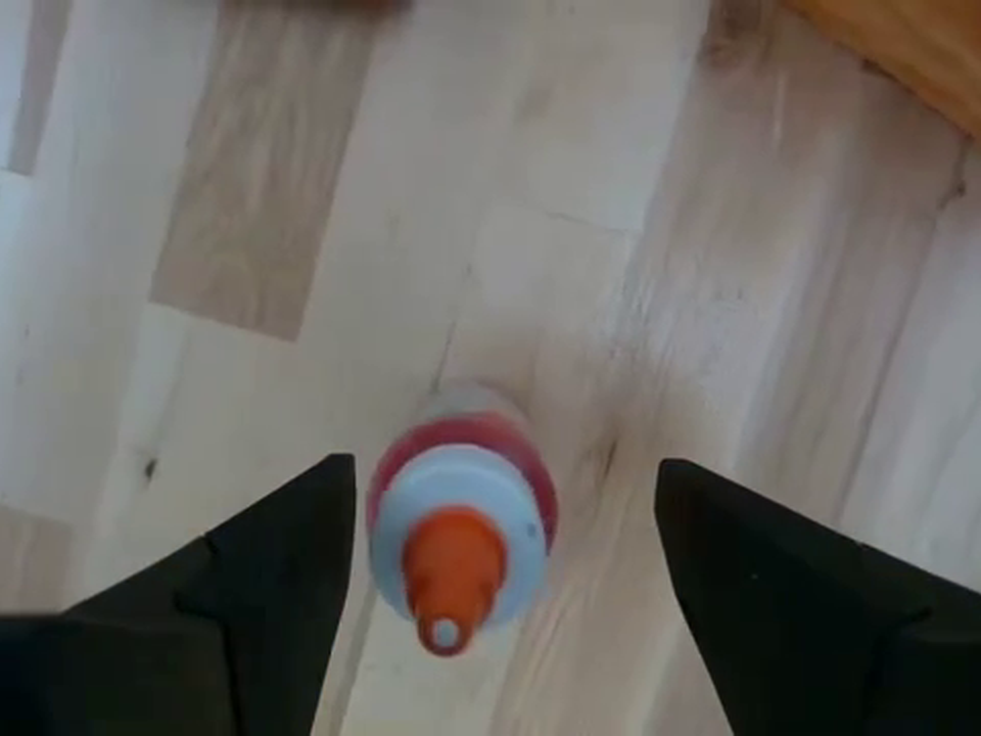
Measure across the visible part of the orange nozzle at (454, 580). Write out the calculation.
Actual size ~ 1.4 cm
Opposite edges: (406, 588), (503, 572)
Apparent size = sqrt((503 - 406)**2 + (588 - 572)**2) = 98 px
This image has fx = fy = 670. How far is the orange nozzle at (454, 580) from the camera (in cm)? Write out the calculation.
Distance from the camera = focal length * actual size / apparent size = 670 * 1.4 / 98 = 9.6 cm
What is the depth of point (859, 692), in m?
0.062
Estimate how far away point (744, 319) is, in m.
0.186
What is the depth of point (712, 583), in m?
0.088
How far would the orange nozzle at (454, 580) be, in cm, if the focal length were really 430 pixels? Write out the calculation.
Distance from the camera = focal length * actual size / apparent size = 430 * 1.4 / 98 = 6.1 cm
